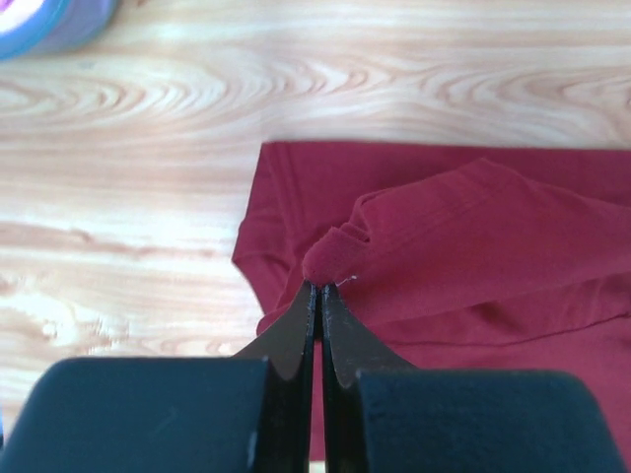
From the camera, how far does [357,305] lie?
0.17 m

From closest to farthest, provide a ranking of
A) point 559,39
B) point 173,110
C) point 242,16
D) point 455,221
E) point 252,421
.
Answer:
1. point 252,421
2. point 455,221
3. point 559,39
4. point 242,16
5. point 173,110

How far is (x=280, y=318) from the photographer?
103mm

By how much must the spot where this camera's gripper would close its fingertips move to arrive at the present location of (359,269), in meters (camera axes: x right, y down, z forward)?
(0.017, -0.008, 0.011)

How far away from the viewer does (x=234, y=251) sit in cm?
29.7

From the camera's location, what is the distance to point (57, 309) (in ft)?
1.12

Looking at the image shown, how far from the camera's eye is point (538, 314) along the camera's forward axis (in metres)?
0.26

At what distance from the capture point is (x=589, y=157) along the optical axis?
0.803 feet

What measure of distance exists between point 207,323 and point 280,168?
0.14m

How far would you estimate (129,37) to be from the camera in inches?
11.21

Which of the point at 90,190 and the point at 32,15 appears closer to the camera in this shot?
the point at 32,15

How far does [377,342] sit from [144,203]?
10.79 inches

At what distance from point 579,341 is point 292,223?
0.708ft

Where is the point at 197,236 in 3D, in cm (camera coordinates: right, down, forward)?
(-9.9, -0.3, 30.5)

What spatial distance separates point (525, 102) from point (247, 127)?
191 millimetres

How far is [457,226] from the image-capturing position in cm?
20.0

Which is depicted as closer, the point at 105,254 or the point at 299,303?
the point at 299,303

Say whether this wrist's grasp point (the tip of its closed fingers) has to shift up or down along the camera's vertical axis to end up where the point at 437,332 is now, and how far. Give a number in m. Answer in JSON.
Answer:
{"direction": "down", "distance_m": 0.045}

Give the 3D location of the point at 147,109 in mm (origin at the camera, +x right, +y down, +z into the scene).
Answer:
(-134, -99, 293)

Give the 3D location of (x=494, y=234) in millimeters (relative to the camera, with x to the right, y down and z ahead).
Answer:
(95, -3, 211)

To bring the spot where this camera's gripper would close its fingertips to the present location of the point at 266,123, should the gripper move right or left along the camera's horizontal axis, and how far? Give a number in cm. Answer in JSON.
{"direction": "left", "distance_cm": 3.9}

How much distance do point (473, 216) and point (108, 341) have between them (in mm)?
318

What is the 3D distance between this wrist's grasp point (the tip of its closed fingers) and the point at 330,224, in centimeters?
13.1

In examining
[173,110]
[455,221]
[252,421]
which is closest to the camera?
[252,421]

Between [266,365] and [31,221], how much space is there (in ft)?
1.26

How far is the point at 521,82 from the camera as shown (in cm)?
24.7
